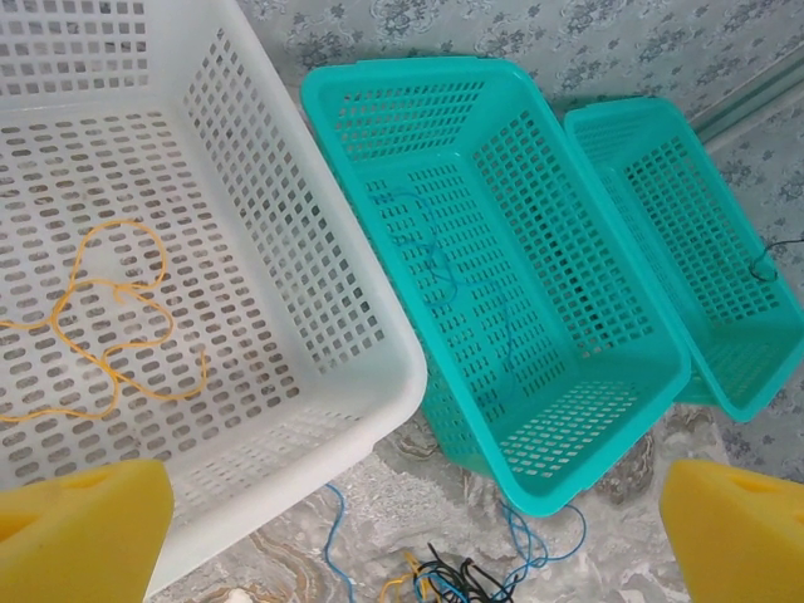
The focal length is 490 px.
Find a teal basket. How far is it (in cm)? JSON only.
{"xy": [518, 270], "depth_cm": 53.0}
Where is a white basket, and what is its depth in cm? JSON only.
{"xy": [148, 112], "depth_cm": 38.8}
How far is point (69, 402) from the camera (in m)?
0.30
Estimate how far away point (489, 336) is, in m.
0.48
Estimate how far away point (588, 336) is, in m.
0.51
